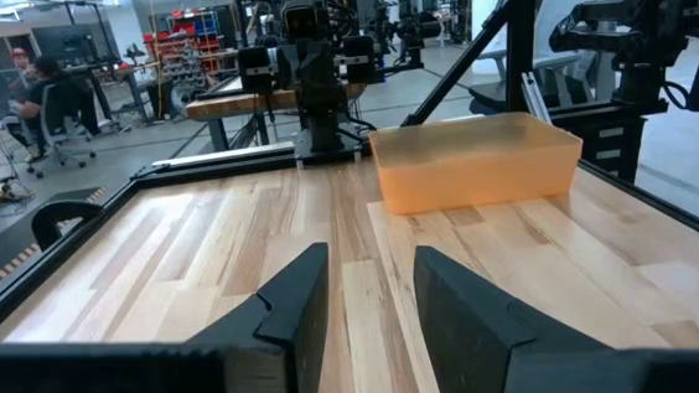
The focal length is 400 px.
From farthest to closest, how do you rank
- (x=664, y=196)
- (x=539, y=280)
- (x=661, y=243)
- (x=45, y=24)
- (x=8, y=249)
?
(x=45, y=24), (x=8, y=249), (x=664, y=196), (x=661, y=243), (x=539, y=280)

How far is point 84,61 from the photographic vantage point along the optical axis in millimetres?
4493

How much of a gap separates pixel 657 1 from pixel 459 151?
42.6 cm

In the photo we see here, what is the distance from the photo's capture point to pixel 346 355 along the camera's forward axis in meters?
0.316

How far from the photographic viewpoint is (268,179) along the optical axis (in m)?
0.714

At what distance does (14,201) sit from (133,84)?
1893mm

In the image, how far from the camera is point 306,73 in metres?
0.549

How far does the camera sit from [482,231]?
46.1 cm

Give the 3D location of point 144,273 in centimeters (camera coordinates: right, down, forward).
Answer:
(-24.3, 9.1, 46.7)

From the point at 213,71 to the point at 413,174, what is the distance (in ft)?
15.400

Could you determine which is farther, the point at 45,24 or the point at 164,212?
the point at 45,24

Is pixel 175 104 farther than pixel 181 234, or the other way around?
pixel 175 104

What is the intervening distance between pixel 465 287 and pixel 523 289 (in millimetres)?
318

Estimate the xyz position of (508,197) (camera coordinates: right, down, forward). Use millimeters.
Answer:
(203, 2, 515)

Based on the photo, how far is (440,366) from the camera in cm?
8.7

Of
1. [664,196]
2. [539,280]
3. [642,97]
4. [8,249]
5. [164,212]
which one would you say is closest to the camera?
[539,280]

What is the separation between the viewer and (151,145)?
429.0cm

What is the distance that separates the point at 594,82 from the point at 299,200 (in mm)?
2058

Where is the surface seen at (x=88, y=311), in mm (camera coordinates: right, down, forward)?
(-273, 121, 410)

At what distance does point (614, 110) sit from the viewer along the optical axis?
0.744 meters

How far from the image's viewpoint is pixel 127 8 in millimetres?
4390

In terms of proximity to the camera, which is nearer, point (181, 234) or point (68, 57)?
point (181, 234)

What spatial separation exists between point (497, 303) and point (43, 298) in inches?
21.04
